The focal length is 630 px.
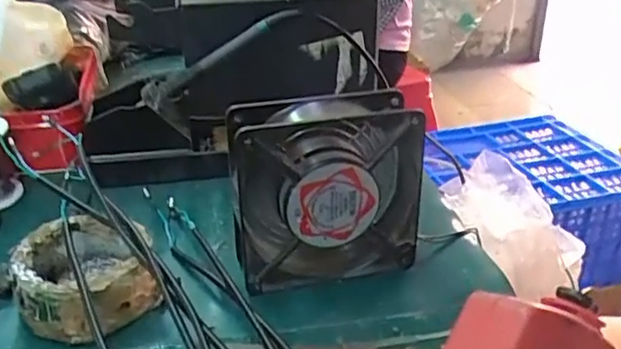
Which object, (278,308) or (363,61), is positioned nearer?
(278,308)

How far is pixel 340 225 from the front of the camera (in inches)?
16.29

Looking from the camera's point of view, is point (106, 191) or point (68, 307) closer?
point (68, 307)

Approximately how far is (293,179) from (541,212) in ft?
1.632

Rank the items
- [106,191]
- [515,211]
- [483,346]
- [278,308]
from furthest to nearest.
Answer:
1. [515,211]
2. [106,191]
3. [278,308]
4. [483,346]

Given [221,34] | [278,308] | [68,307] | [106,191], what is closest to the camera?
[68,307]

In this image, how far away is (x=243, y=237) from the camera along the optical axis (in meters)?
0.403

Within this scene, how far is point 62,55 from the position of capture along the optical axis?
2.091 feet

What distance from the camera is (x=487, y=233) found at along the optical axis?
693 millimetres

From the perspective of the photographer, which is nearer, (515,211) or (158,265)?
(158,265)

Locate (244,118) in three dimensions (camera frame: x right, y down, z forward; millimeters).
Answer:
(-42, -36, 403)

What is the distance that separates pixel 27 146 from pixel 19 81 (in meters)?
0.065

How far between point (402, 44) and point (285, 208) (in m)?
1.236

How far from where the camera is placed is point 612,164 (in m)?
1.355

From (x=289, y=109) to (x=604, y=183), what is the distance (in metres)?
1.021

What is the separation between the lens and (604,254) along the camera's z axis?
125.1cm

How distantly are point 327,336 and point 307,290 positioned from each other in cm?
4.4

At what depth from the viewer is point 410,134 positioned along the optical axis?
15.82 inches

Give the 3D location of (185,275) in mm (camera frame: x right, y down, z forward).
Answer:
(-85, 69, 434)

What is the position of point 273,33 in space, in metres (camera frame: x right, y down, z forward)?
(-0.032, -0.121, 0.543)

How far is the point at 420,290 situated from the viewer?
1.400 feet

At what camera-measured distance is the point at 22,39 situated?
0.569 m
